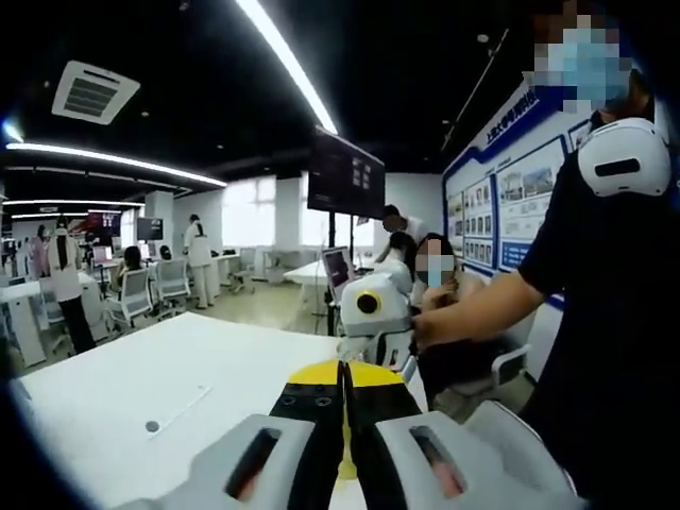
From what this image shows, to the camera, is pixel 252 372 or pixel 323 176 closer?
pixel 252 372

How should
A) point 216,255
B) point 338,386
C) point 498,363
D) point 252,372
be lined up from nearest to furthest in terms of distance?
1. point 338,386
2. point 252,372
3. point 498,363
4. point 216,255

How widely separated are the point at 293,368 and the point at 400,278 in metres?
0.548

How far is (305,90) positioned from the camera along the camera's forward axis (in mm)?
1695

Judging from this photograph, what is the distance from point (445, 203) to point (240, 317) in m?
4.219

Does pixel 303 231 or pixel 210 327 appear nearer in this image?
pixel 210 327

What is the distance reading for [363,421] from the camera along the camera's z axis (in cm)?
5.5

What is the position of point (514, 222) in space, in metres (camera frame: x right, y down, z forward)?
(1.607, -0.310, 1.659)

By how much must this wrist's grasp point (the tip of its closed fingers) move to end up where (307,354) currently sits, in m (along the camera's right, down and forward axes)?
(-0.126, 0.295, 0.602)

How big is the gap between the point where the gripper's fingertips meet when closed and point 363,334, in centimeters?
12.7

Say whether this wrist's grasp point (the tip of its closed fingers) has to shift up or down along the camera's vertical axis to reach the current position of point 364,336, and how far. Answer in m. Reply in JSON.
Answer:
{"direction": "down", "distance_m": 0.042}

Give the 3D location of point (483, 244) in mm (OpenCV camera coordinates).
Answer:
(1730, -131, 2404)

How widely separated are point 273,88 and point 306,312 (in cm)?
310.3

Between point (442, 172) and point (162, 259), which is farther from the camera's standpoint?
point (442, 172)

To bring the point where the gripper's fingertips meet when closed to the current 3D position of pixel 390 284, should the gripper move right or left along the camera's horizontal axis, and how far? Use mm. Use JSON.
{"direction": "right", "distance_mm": 51}

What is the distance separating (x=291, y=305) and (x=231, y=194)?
362.6cm

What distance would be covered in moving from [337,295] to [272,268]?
430.2 cm

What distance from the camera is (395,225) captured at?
1954mm

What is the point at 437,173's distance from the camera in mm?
4431

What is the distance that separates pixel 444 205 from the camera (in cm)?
424.9

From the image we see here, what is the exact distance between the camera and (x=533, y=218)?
133.7 cm

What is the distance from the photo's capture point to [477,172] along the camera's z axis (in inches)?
97.21

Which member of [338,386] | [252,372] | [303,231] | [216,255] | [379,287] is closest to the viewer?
[338,386]

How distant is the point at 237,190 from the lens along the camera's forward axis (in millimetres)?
5217

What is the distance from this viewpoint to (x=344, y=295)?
0.243 meters

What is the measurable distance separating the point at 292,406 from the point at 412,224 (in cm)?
217.2

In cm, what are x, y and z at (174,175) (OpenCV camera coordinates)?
(-431.5, -202.7, 426.1)
